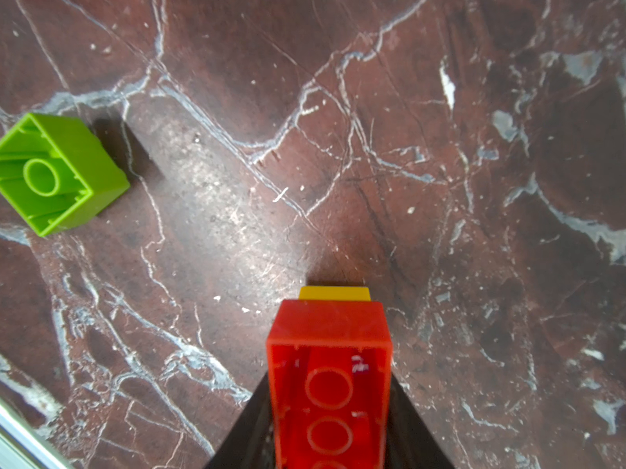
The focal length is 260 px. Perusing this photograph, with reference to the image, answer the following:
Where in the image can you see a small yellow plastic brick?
(334, 294)

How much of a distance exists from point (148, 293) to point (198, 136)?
0.265ft

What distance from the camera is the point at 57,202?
11.5cm

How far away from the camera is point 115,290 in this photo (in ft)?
0.469

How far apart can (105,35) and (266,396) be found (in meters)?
0.141

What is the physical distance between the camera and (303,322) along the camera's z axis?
0.241 feet

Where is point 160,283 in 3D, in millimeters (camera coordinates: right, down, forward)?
(-77, 23, 139)

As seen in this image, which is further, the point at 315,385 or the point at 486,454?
the point at 486,454

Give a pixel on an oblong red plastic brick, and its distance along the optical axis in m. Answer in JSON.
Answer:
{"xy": [326, 333], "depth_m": 0.069}

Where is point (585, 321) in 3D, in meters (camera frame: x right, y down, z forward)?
(0.133, 0.039, 0.121)

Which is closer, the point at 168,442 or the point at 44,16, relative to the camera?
the point at 44,16

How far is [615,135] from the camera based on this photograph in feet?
0.323

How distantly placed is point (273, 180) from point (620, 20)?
0.142 m

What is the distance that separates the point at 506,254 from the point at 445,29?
0.302 feet

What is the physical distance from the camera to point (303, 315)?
7.7 centimetres

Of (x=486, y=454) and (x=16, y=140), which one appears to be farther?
(x=486, y=454)

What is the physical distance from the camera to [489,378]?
0.136 metres

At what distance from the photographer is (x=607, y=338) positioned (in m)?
0.123

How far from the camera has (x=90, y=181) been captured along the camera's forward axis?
104 mm
